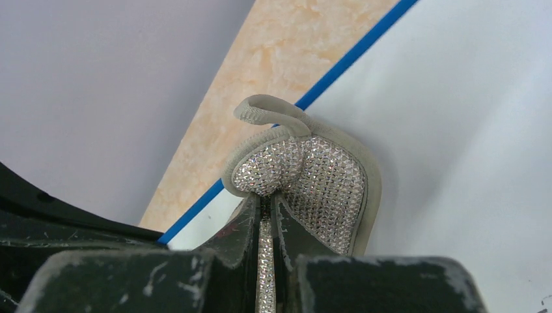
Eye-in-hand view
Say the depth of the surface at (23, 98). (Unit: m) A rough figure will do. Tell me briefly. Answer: The surface at (23, 98) sits about 0.38 m away.
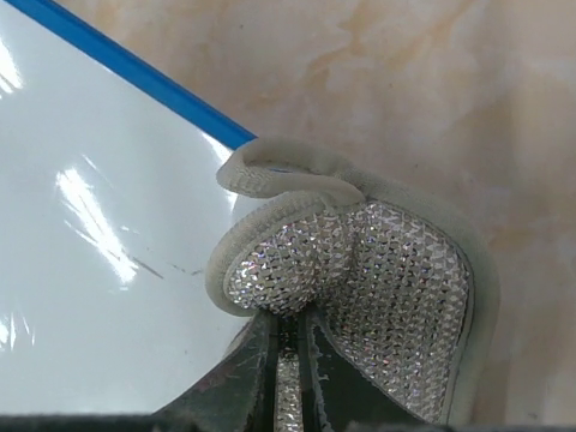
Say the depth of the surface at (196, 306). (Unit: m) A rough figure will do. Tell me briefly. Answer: The surface at (196, 306) sits about 0.16 m away.
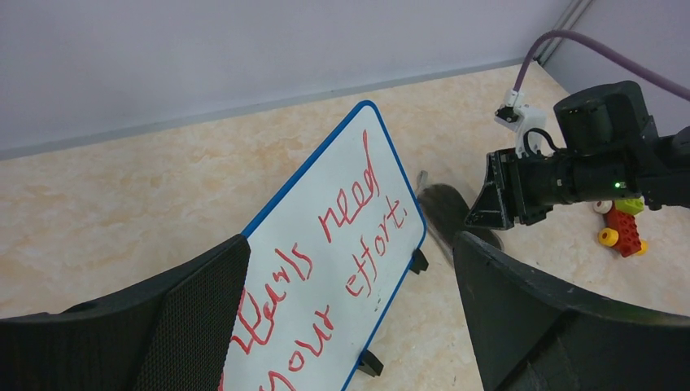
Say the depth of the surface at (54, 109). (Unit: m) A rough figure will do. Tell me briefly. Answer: The surface at (54, 109) sits about 0.46 m away.
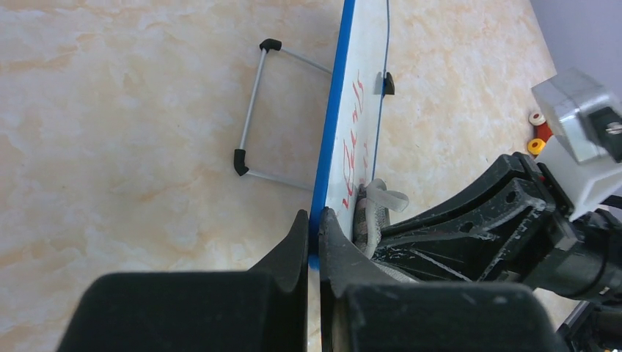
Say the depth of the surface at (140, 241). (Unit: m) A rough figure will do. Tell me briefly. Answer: The surface at (140, 241) sits about 0.26 m away.
